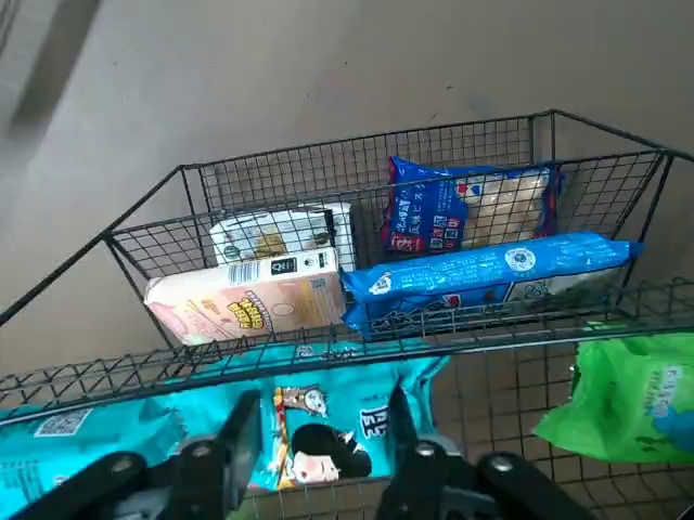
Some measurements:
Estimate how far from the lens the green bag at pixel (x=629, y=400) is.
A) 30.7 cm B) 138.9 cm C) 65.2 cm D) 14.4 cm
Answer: D
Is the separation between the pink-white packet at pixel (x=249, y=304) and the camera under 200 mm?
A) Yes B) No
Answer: B
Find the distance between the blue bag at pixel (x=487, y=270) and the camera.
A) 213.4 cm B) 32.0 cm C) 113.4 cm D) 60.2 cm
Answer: B
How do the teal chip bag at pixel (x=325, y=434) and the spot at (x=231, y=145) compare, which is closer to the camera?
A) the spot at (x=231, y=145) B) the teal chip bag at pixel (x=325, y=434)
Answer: B
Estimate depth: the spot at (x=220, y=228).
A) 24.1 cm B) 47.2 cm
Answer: B
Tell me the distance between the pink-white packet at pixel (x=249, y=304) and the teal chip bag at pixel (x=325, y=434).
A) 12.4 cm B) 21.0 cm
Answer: B
